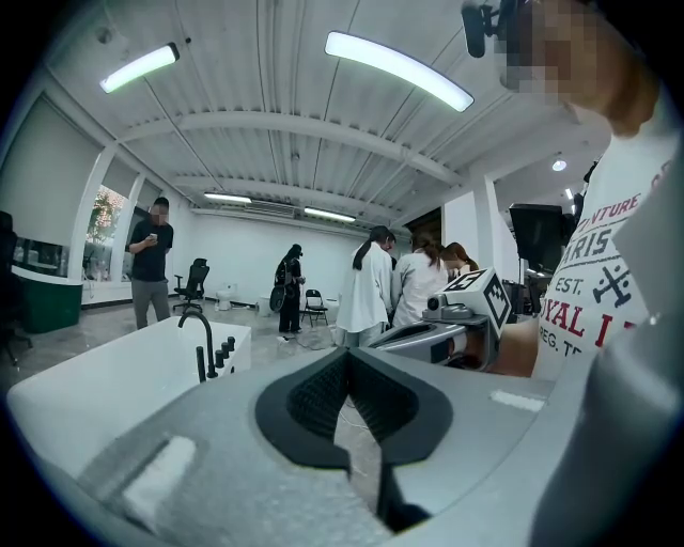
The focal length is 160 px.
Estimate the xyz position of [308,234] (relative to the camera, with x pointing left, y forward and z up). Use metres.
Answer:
(0.980, 4.492, 0.984)

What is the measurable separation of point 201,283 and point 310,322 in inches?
99.25

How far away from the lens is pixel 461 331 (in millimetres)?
145

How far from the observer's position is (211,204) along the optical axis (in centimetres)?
367.2

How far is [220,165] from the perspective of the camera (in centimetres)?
221.1

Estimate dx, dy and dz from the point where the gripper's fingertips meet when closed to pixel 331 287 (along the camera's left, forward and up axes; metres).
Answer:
(0.319, 4.500, -0.501)

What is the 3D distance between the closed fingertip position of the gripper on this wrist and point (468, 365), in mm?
154

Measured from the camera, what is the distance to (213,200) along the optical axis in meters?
3.495

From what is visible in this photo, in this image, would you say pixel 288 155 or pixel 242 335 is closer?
pixel 242 335

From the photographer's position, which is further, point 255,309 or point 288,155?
point 255,309

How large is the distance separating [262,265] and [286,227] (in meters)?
1.274

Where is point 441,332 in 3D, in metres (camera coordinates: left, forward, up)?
(-0.103, 0.145, -0.066)

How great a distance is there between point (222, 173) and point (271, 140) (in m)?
1.571

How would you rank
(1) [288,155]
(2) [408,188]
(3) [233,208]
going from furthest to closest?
(3) [233,208] > (2) [408,188] > (1) [288,155]

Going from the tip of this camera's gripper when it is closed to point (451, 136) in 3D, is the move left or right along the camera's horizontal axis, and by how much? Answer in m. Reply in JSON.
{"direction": "right", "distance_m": 1.219}

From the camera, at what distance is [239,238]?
397.9 centimetres

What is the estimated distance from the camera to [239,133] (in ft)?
5.152

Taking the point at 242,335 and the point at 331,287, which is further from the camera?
the point at 331,287

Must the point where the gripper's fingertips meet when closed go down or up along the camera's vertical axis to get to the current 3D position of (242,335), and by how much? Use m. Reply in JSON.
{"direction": "down", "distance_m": 0.456}

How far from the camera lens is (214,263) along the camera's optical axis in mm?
3745

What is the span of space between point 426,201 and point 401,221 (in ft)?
3.357

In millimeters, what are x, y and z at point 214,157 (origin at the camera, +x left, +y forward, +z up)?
(2197, 1985, 1910)

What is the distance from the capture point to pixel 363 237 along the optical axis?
4.839 metres

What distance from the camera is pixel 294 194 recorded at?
304.1cm

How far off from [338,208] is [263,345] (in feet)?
11.090

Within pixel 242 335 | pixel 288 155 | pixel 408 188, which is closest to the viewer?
pixel 242 335

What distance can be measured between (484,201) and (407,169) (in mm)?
1180
